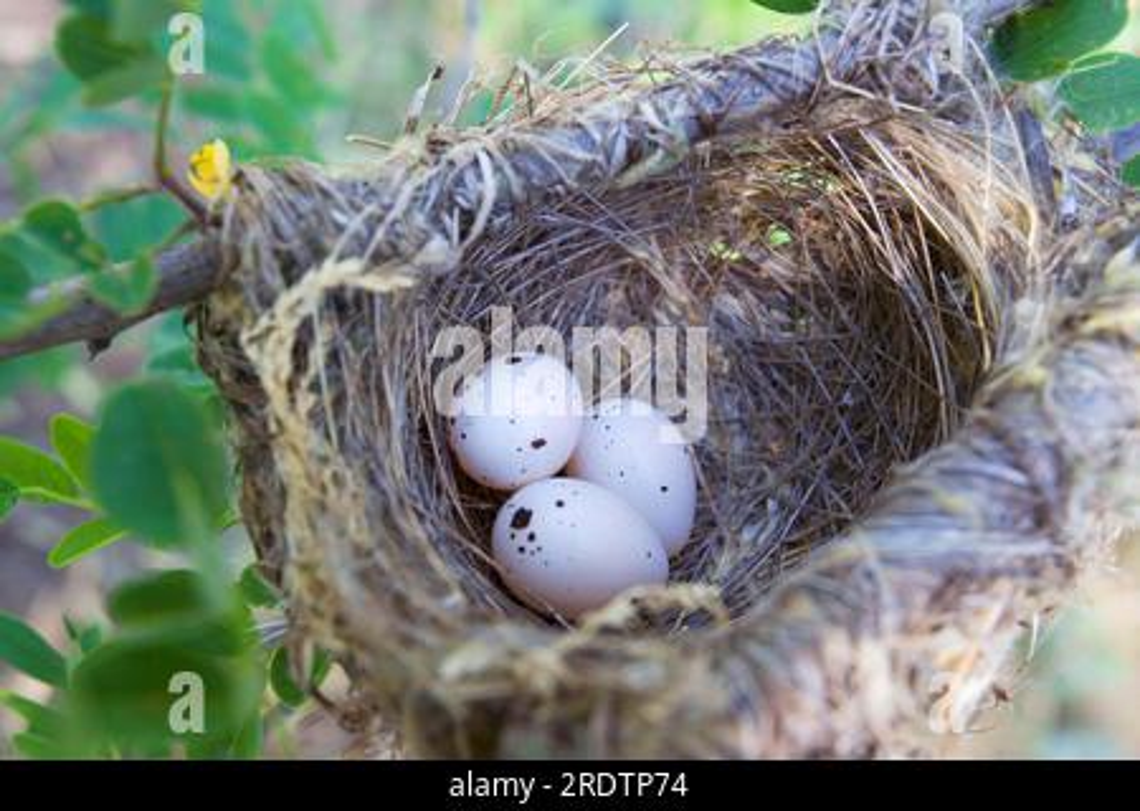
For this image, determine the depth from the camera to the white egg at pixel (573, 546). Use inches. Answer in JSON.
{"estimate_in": 10.7}
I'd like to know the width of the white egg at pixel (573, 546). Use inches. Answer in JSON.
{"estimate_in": 0.7}
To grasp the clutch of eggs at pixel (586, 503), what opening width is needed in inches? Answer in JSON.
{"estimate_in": 1.1}
